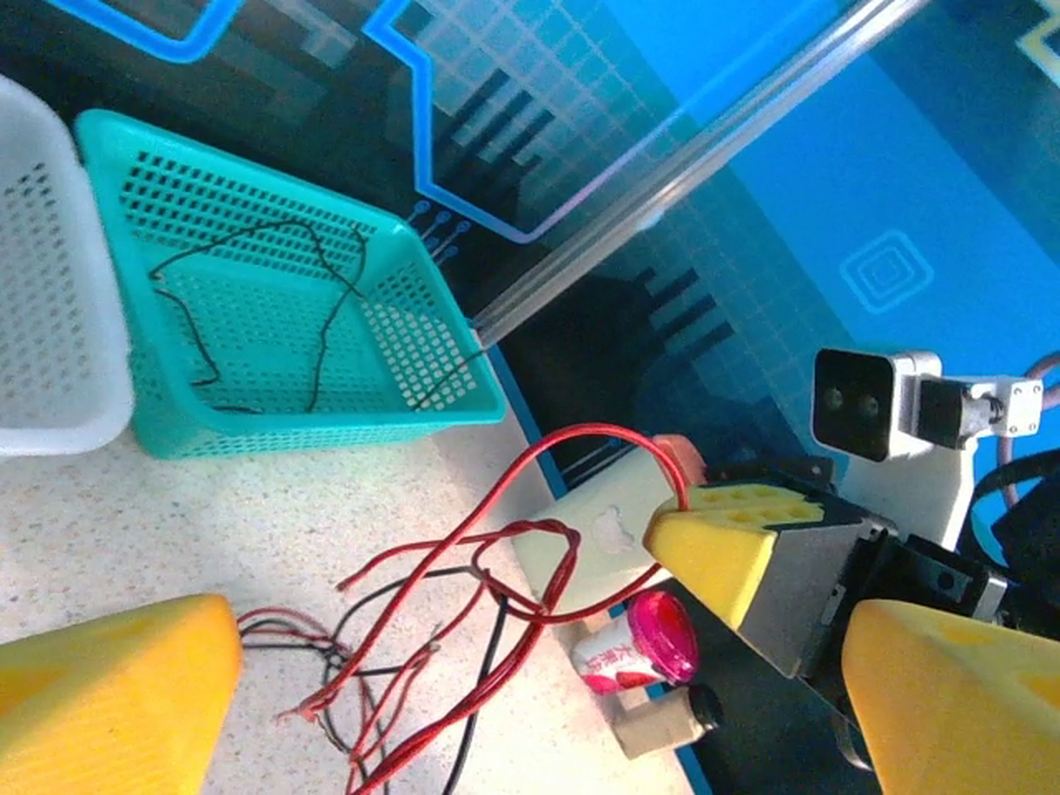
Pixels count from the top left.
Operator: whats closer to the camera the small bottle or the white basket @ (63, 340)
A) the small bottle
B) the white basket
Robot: B) the white basket
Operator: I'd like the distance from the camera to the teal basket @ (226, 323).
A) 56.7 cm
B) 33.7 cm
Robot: A) 56.7 cm
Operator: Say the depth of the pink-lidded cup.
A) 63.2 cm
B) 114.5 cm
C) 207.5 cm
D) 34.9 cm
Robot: A) 63.2 cm
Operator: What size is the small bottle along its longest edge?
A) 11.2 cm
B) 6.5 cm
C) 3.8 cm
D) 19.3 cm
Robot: A) 11.2 cm
